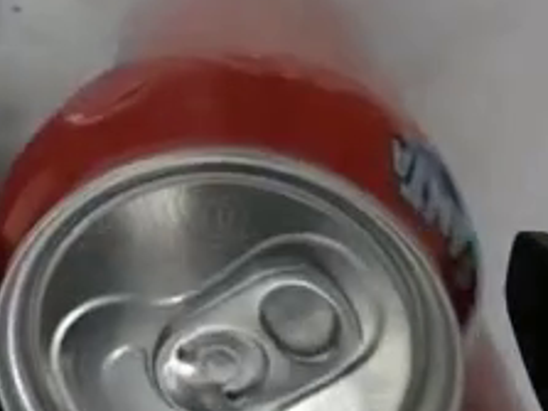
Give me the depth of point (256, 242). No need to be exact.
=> about 0.09 m
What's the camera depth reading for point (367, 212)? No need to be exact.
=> about 0.09 m
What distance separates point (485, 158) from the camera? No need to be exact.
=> about 0.22 m
